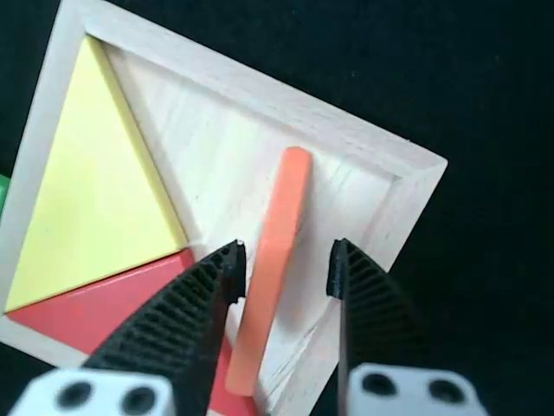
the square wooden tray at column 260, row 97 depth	13 centimetres.
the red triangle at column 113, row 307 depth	14 centimetres.
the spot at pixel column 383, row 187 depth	13 centimetres.
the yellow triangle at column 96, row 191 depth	13 centimetres.
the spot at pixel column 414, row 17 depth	12 centimetres.
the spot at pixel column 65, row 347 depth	15 centimetres.
